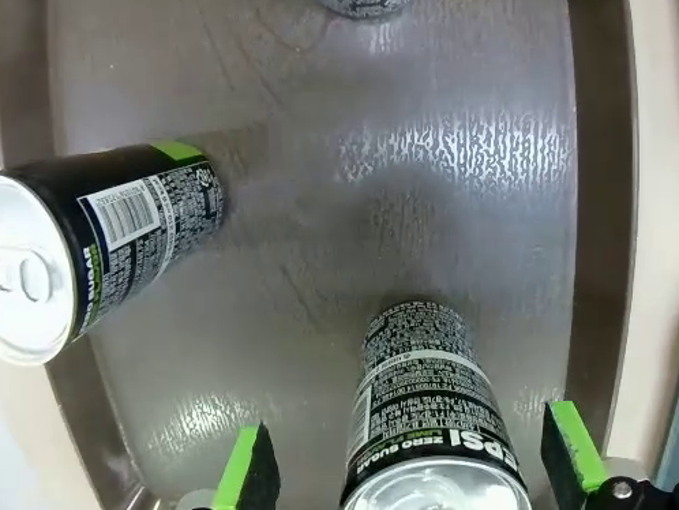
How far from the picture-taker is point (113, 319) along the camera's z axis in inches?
9.50

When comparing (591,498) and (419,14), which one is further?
(419,14)

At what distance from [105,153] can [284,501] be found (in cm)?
21.5

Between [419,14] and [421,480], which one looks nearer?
[421,480]

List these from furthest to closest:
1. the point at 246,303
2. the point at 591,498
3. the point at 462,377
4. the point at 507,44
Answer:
the point at 246,303, the point at 507,44, the point at 462,377, the point at 591,498

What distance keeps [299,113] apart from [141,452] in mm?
214

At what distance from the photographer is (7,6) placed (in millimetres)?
181

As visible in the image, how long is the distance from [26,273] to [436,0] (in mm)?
179

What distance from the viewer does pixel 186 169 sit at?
0.180 meters

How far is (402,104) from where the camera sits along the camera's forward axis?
19.9cm

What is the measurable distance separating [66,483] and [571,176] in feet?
1.207

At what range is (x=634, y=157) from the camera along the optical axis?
171 millimetres

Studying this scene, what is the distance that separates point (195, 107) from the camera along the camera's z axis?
0.207 metres

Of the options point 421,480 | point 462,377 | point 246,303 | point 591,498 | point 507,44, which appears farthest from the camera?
point 246,303

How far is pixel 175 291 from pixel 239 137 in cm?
8.1

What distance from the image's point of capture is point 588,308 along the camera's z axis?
20.9 centimetres

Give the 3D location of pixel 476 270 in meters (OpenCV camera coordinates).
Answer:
(0.061, 0.007, 0.215)

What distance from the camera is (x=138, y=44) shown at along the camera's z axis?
201 millimetres

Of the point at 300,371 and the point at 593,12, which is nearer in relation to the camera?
the point at 593,12

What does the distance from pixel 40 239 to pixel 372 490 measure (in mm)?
102

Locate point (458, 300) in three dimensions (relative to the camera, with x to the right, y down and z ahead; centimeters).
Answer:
(5.4, 2.1, 21.9)

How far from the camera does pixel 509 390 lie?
23.0cm

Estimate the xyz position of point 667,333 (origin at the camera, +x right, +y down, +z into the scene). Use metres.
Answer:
(0.173, 0.039, 0.217)
